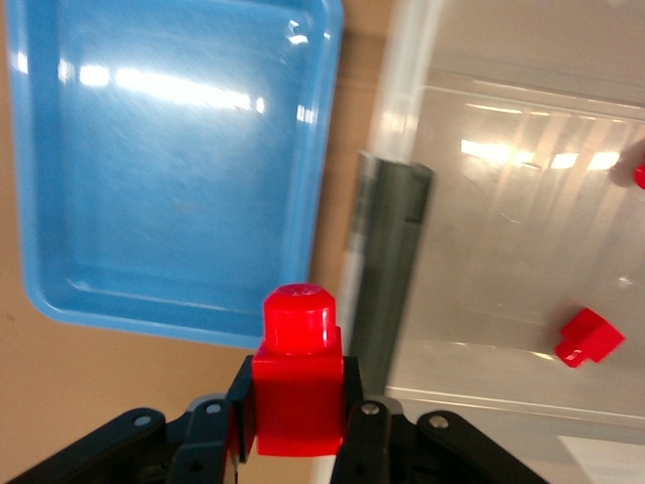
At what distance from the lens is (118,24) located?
0.330m

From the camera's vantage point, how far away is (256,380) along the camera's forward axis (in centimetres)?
13.6

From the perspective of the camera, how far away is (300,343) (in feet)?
0.455

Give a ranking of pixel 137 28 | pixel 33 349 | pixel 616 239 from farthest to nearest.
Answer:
pixel 33 349, pixel 616 239, pixel 137 28

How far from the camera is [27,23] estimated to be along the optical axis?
0.311 meters

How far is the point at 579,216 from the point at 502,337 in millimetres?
143

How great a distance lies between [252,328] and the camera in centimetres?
38.8

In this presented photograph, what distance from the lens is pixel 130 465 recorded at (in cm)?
10.0

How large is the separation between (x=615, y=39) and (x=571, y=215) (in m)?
0.153

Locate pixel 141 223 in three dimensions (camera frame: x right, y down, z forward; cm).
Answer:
(-17.8, -2.2, 37.6)

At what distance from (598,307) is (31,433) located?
636 mm

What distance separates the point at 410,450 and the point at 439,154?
0.301m

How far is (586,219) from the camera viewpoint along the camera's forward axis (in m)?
0.376

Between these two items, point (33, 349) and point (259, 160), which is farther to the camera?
point (33, 349)

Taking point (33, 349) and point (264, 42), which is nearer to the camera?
point (264, 42)

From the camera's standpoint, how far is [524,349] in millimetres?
414

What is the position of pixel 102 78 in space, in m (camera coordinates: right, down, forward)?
(-0.197, -0.148, 0.341)

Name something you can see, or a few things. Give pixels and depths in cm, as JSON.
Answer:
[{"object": "red block", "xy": [295, 378], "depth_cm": 13.5}]
